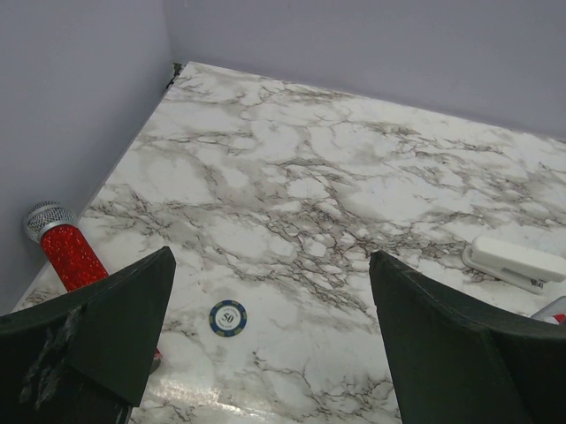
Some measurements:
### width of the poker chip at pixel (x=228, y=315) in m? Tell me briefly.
Around 0.039 meters across.

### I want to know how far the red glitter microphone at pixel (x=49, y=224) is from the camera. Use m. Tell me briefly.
Estimated at 0.368 meters.

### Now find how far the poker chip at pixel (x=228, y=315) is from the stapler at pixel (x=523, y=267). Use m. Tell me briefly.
About 0.344 meters apart.

